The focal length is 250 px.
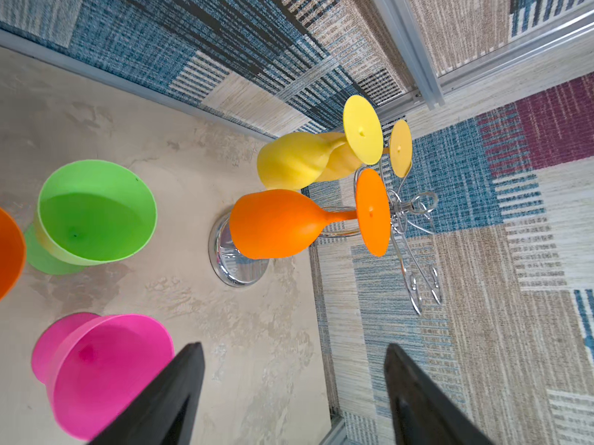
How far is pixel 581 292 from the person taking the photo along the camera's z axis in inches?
16.81

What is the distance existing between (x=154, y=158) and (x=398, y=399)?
45.6 cm

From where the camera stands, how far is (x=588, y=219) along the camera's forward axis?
422mm

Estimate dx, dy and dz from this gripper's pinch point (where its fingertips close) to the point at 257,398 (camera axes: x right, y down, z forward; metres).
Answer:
(-0.077, 0.277, 0.402)

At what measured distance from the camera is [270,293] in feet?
1.876

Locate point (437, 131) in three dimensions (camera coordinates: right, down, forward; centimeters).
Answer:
(32.2, -19.8, 57.3)

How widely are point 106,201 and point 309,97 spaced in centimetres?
44.7

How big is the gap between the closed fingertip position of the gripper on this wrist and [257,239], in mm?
197

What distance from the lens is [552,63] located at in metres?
0.455

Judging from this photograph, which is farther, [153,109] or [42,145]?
[153,109]

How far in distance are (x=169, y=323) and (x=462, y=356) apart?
0.576m

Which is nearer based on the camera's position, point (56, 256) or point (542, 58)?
point (56, 256)

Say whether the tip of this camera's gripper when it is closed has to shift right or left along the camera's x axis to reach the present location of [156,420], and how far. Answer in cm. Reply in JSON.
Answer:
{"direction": "left", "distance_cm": 3.6}

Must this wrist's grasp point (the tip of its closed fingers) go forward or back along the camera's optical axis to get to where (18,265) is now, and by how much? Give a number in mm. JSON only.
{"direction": "forward", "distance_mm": 72}

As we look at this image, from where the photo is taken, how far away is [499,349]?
49.5 centimetres

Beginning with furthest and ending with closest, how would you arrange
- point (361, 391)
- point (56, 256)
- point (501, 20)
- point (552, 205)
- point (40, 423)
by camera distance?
point (361, 391)
point (552, 205)
point (501, 20)
point (40, 423)
point (56, 256)

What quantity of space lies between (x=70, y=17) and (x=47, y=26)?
0.114 feet

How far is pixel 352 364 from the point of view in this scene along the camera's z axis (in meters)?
0.696

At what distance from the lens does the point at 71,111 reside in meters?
0.337

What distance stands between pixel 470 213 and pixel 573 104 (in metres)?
0.231

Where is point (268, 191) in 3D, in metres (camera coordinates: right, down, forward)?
(-0.034, -0.034, 0.292)

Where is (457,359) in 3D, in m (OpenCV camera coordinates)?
(0.340, 0.273, 0.540)

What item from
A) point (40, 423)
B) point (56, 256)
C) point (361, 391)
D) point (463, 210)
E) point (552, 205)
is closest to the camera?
point (56, 256)

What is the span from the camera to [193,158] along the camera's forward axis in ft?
1.549

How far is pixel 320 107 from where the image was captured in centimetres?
59.8

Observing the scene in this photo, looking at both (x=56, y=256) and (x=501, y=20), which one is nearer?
(x=56, y=256)

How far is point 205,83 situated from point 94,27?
171 millimetres
